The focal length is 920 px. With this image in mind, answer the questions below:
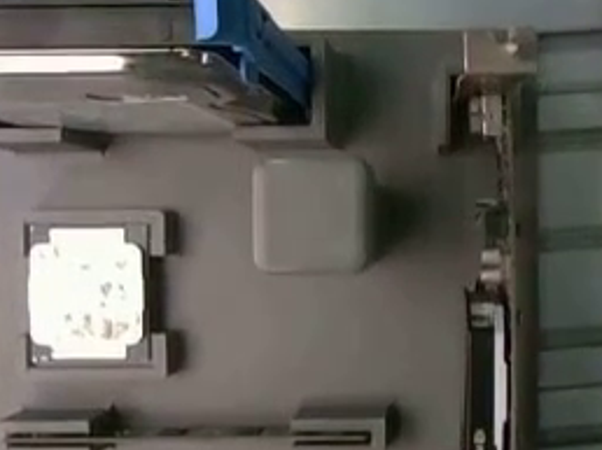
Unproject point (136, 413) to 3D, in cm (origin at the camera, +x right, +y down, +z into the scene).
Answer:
(-6.4, 7.5, 38.1)

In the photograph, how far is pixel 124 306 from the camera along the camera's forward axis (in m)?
0.367

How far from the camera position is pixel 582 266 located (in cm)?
35.8

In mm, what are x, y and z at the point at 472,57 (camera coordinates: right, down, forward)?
(45, -45, 241)

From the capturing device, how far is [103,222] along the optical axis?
371 mm

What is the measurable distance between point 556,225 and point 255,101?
0.138 metres

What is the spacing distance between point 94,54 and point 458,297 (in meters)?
0.183

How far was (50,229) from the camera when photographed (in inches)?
14.76

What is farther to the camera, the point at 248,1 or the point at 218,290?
the point at 218,290

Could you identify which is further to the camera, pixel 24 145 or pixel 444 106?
pixel 24 145

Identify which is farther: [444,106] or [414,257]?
[414,257]

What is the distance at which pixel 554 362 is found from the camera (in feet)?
1.180

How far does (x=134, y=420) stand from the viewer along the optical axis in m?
0.381

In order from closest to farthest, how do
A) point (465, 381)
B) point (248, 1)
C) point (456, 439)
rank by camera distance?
1. point (248, 1)
2. point (465, 381)
3. point (456, 439)

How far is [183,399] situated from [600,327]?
0.556 feet

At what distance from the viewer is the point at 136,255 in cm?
36.7

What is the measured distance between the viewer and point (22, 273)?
15.09 inches

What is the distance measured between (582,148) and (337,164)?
16.7 centimetres

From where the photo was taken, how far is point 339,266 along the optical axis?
228 millimetres

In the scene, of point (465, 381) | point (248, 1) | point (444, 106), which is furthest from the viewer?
point (444, 106)

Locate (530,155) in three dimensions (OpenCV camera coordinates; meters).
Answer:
(0.092, -0.028, 0.361)

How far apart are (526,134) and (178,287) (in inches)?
5.95

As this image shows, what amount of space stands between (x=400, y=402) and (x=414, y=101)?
119 millimetres
